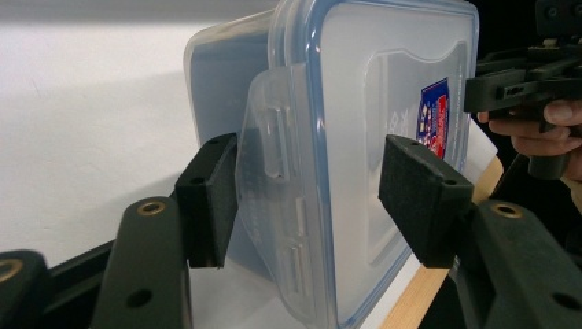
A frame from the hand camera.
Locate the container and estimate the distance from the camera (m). (385,103), 0.143 metres
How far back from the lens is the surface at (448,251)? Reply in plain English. 0.082 metres or so.
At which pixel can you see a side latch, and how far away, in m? (275,144), 0.101 metres
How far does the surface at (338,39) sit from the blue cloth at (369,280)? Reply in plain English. This image doesn't seem to have a blue cloth in it.
